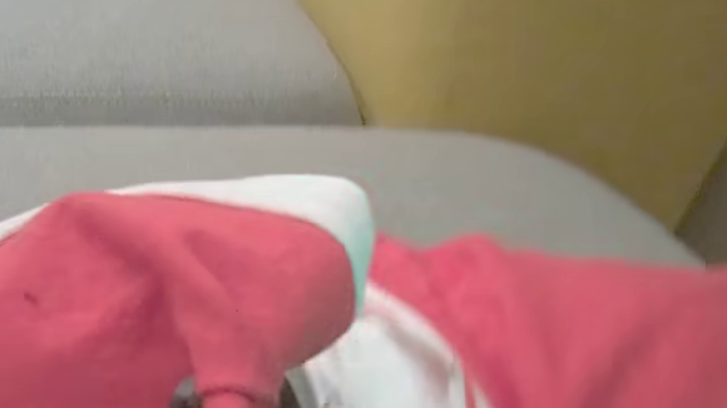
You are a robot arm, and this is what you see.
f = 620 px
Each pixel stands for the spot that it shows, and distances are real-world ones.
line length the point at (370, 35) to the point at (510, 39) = 15.2 cm.
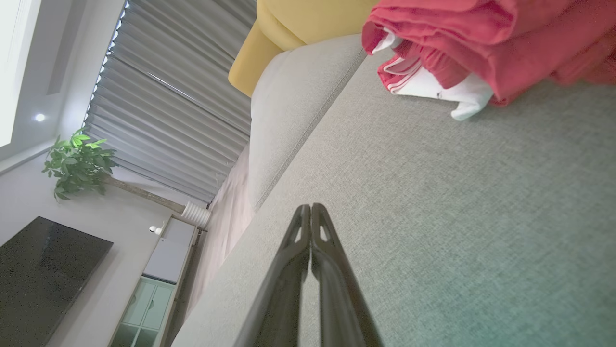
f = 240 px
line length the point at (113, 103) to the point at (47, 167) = 114.0 cm.
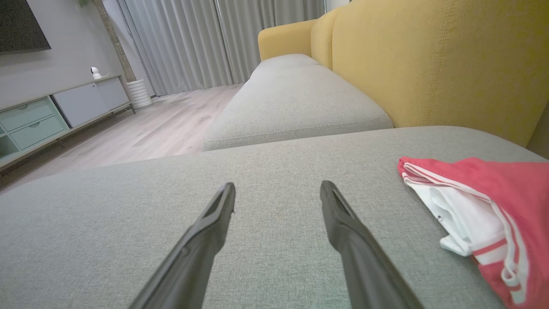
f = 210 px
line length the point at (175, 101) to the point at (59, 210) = 313.6 cm.
